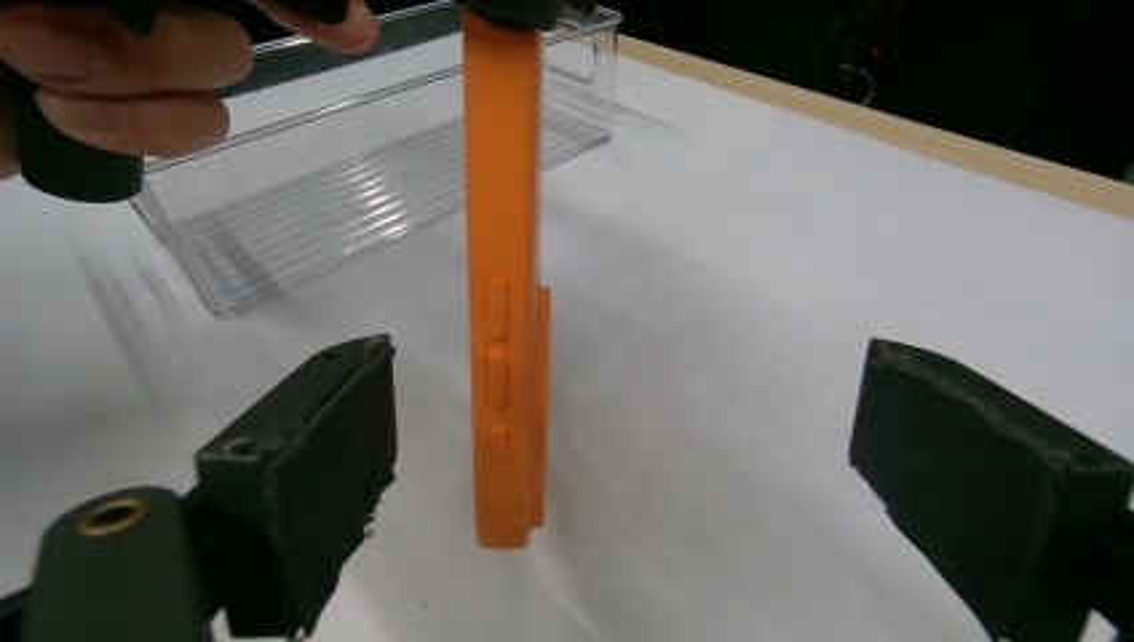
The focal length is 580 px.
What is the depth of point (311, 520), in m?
0.066
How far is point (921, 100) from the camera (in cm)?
132.8
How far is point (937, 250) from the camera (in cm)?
28.0
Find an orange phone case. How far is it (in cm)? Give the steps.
Location: (509, 300)
Endpoints: (471, 280), (538, 278)
Size in pixels = sqrt((538 - 471)**2 + (280 - 278)**2) = 67 px
Actual size ~ 1.2 cm
Depth = focal length * actual size / size in pixels = 580 * 1.2 / 67 = 10.4 cm
